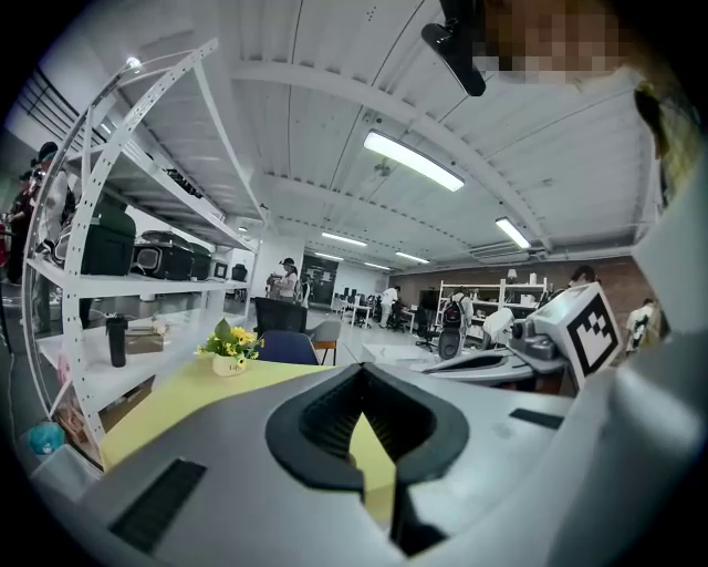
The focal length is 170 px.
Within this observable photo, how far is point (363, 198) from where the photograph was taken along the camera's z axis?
3.030 meters

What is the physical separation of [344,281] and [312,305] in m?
1.285

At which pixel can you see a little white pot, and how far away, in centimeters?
[230, 364], 48.3 centimeters

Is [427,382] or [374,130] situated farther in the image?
[374,130]

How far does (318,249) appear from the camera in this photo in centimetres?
515.8

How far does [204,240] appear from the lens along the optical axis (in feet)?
5.184

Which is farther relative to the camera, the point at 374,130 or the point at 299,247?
the point at 299,247

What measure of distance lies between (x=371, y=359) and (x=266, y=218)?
2301 millimetres

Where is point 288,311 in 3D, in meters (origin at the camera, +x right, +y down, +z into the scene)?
(-0.569, 0.240, 1.328)

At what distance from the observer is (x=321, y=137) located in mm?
1687

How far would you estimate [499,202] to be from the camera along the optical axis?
2.043 metres

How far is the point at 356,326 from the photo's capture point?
16.862 ft

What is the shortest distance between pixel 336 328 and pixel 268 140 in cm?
270.2

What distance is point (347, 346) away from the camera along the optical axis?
11.085 feet

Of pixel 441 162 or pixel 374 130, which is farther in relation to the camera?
pixel 441 162

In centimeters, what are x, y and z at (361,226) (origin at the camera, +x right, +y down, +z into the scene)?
(12.2, -148.5, 427.2)

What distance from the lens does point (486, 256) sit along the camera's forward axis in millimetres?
3689

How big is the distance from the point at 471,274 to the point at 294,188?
476.6 cm
